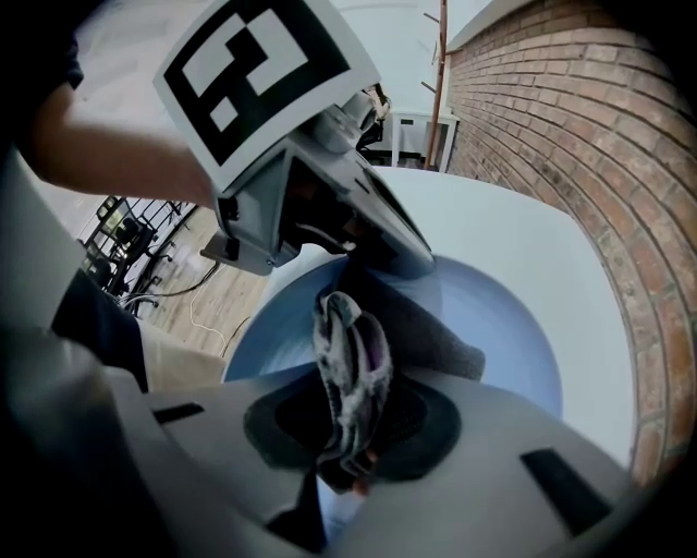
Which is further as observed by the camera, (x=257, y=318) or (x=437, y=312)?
(x=437, y=312)

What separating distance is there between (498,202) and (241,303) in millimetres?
1416

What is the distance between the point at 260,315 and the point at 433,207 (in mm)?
265

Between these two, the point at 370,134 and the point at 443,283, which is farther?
the point at 370,134

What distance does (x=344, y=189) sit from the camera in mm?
58

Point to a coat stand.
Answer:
(442, 65)

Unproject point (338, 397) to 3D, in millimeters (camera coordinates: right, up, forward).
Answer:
(-7, -56, 67)

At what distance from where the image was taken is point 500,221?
206mm

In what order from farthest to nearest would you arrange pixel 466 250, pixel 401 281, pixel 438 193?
pixel 438 193
pixel 466 250
pixel 401 281

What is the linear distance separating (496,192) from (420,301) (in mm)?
318

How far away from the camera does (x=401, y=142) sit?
1870mm

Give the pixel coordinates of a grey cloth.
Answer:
(350, 371)

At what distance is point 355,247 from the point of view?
96 millimetres

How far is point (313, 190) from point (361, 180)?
0.025 m

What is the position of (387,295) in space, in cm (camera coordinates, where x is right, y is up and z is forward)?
(3.0, -1.6, 14.0)

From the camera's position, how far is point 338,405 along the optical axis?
0.214 ft

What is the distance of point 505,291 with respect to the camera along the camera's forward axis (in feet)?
0.346

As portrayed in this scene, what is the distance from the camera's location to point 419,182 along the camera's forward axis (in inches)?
10.37

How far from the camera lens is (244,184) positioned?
0.048 m
